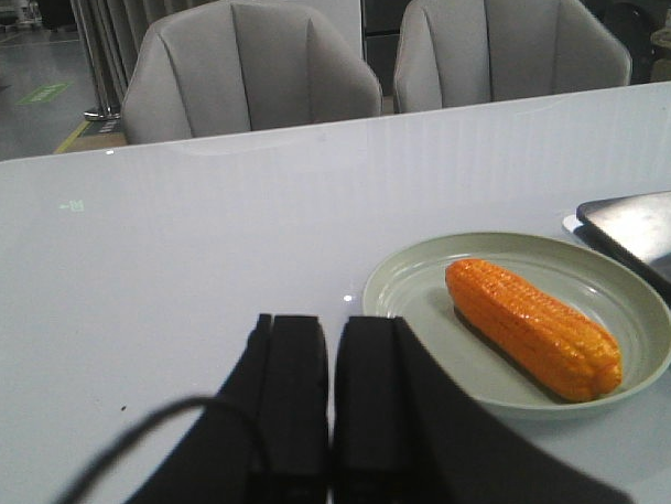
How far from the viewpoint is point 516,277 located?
36.0 centimetres

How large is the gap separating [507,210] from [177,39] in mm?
764

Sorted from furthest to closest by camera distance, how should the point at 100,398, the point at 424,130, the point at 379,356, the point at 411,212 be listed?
the point at 424,130 > the point at 411,212 > the point at 100,398 > the point at 379,356

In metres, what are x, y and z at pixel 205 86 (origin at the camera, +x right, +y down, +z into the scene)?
(-0.257, -0.326, 1.056)

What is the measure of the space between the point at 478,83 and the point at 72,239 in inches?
36.32

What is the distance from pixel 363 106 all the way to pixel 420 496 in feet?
3.355

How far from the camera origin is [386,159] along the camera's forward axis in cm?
70.2

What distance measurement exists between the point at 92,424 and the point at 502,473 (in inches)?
13.18

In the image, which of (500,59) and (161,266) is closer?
(161,266)

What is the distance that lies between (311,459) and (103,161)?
2.581ft

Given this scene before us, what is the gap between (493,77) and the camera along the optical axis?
118.4 cm

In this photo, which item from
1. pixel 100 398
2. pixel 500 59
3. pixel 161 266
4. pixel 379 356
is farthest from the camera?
pixel 500 59

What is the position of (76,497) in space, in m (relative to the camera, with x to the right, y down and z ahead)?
(-0.137, 0.130, 0.294)

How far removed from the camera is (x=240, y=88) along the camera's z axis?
3.597 ft

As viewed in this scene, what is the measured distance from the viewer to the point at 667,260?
0.381 meters

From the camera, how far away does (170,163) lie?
0.750m

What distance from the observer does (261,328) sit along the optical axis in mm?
105

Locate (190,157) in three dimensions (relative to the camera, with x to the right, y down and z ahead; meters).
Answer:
(-0.208, -0.135, 0.767)

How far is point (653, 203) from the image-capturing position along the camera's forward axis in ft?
1.496

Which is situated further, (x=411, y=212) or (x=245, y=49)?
(x=245, y=49)

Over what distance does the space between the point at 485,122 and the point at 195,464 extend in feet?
2.624

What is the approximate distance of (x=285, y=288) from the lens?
0.457 m

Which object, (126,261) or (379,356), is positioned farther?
(126,261)
